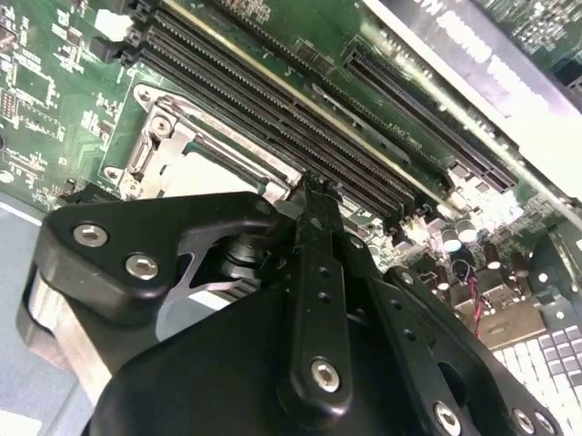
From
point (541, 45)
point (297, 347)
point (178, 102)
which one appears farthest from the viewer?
point (178, 102)

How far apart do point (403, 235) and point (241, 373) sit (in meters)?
0.12

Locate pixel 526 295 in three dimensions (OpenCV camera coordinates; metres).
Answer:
(0.124, 0.041, 0.186)

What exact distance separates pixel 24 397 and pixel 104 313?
154mm

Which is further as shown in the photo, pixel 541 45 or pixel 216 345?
pixel 541 45

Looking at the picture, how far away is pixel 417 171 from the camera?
0.514 feet

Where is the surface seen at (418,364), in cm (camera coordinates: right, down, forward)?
(2.6, 3.0, 7.3)

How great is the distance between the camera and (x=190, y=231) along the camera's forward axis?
0.09 metres

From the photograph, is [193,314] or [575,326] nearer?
[575,326]

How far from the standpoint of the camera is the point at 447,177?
15.5cm

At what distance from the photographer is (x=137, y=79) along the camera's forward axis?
15.2 cm

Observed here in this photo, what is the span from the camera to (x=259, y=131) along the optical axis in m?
0.16

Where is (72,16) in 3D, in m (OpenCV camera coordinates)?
(-0.084, -0.077, 0.138)

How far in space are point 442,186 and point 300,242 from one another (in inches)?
3.23

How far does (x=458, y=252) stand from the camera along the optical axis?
0.622 ft

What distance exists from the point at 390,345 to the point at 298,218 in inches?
2.17

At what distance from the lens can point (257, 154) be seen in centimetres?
16.8

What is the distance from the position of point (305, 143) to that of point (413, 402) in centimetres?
11.6

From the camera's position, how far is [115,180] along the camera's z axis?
19.3cm

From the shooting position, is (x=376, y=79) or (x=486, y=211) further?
(x=486, y=211)

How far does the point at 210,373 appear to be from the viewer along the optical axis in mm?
61

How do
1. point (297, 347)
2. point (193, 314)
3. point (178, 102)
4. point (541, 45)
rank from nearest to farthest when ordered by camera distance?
point (297, 347) < point (541, 45) < point (178, 102) < point (193, 314)
